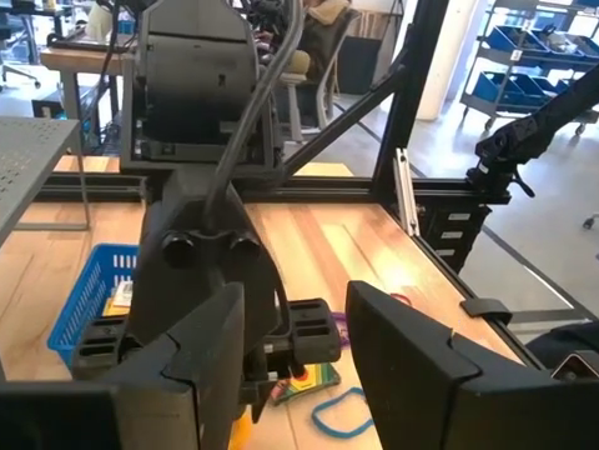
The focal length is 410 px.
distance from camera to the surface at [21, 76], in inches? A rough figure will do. 137 in
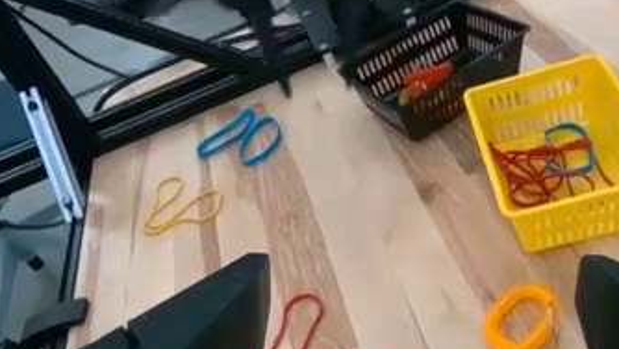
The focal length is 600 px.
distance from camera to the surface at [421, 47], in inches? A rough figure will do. 25 in
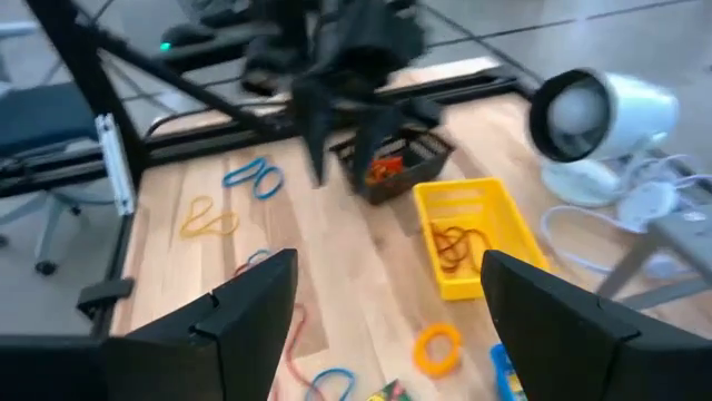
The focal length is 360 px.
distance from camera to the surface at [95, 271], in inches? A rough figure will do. 61 in
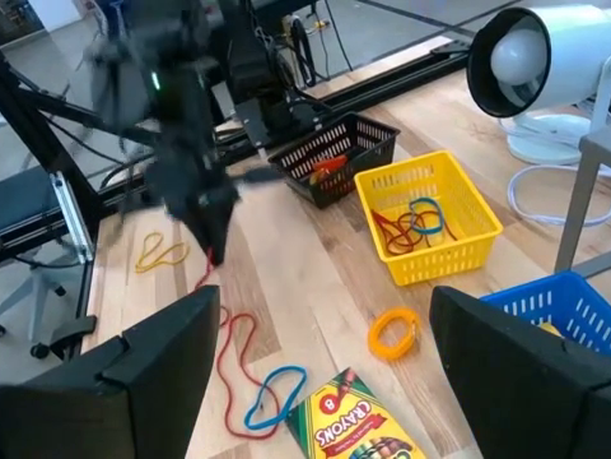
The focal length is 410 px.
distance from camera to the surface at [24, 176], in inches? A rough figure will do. 72 in
